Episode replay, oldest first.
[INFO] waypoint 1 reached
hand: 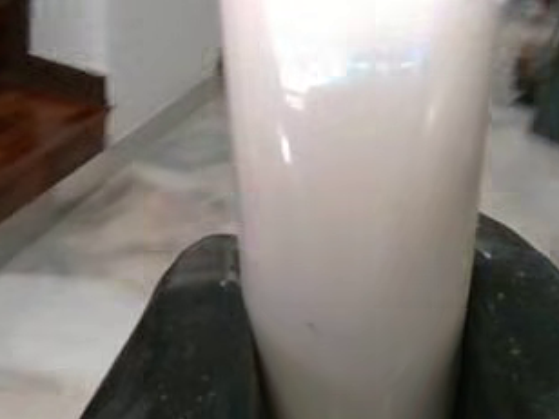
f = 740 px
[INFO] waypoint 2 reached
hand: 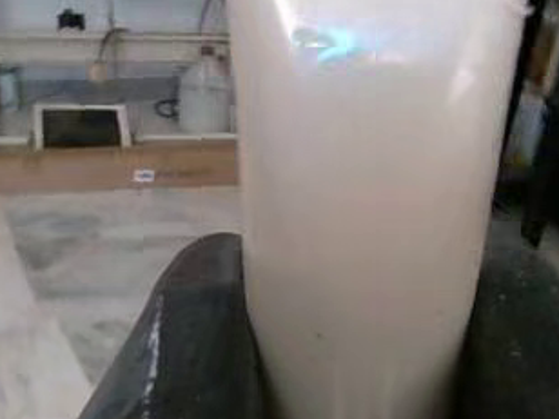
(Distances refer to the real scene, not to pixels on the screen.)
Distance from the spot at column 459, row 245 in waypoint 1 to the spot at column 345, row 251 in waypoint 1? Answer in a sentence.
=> The actual distance between the spot at column 345, row 251 in waypoint 1 and the spot at column 459, row 245 in waypoint 1 is close to 0.4 inches.
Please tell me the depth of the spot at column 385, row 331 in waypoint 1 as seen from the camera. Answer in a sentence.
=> Measured from the camera, the spot at column 385, row 331 in waypoint 1 is 2.5 inches away.
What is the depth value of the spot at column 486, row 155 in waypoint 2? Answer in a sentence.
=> The distance from the camera to the spot at column 486, row 155 in waypoint 2 is 2.5 inches.
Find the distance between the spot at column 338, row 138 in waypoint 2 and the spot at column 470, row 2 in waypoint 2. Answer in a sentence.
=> Between the spot at column 338, row 138 in waypoint 2 and the spot at column 470, row 2 in waypoint 2, the distance is 0.6 inches.
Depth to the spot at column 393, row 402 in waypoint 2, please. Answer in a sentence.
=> By my estimate, the spot at column 393, row 402 in waypoint 2 is 2.7 inches from the camera.
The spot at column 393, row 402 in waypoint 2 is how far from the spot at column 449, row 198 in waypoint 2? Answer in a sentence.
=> The straight-line distance between the spot at column 449, row 198 in waypoint 2 and the spot at column 393, row 402 in waypoint 2 is 0.8 inches.
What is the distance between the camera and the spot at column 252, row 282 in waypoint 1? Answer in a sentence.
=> Along the camera's viewing axis, the spot at column 252, row 282 in waypoint 1 is 2.6 inches out.
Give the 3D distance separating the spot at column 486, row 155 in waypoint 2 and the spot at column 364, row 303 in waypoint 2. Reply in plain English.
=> Straight-line distance, the spot at column 486, row 155 in waypoint 2 to the spot at column 364, row 303 in waypoint 2: 0.7 inches.
